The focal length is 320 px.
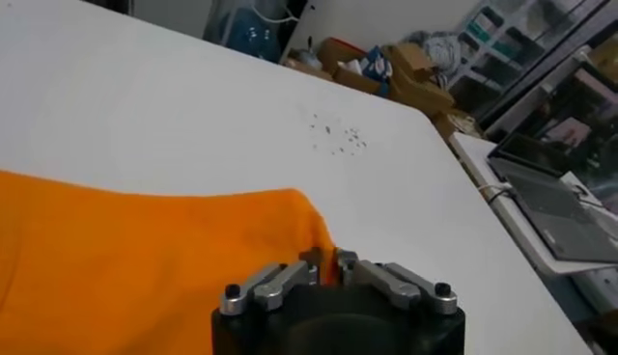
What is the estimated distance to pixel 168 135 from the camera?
33.9 centimetres

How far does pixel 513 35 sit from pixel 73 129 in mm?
2670

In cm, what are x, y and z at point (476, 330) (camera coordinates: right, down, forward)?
(20.0, 18.2, 38.2)

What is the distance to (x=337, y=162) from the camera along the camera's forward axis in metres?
0.46

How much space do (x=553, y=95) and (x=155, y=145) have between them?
73.8 centimetres

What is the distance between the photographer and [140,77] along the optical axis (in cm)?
37.3

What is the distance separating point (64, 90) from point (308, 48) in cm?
195.7

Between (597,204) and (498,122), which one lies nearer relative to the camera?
(597,204)

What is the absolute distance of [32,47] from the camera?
323 millimetres

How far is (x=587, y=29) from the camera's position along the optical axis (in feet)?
7.28

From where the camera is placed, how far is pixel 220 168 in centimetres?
34.5

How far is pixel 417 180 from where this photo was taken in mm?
540

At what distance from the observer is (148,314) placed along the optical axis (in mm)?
242

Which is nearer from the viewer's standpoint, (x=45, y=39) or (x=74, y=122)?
(x=74, y=122)

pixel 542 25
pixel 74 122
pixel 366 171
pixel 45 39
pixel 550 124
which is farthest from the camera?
pixel 542 25

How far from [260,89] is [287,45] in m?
1.35

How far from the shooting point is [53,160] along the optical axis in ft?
0.86

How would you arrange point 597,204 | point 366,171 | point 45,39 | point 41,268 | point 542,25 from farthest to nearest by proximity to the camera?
point 542,25 → point 597,204 → point 366,171 → point 45,39 → point 41,268

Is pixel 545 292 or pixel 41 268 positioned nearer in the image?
pixel 41 268

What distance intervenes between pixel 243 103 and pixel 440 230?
0.34 meters

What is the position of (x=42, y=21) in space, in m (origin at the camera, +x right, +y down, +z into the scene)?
(-0.301, -0.178, 0.352)

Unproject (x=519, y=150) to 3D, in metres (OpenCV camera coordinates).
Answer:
(0.484, -0.071, 0.735)

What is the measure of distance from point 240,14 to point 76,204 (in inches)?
63.53
